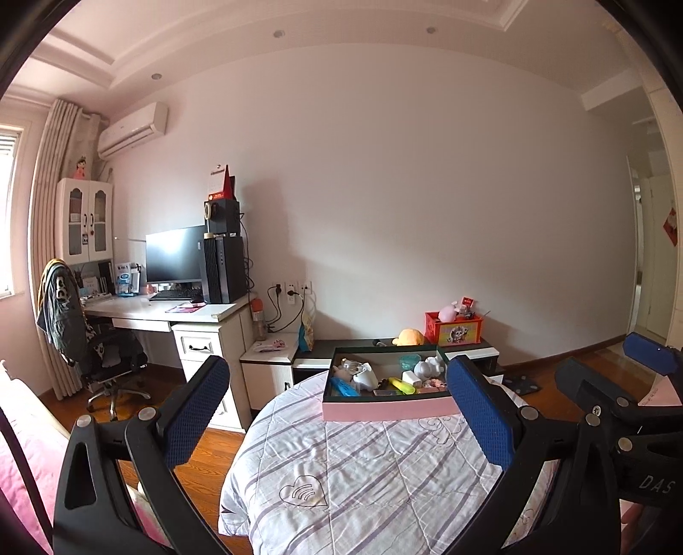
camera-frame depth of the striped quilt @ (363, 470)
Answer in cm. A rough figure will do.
31 cm, roughly.

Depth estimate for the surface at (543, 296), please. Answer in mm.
1539 mm or so.

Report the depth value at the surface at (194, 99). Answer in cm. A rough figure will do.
Roughly 148 cm.

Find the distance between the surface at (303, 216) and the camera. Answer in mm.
1565 mm, roughly.

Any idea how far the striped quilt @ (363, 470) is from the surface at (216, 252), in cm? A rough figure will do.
My estimate is 125 cm.

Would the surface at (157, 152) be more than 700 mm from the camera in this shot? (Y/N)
Y.

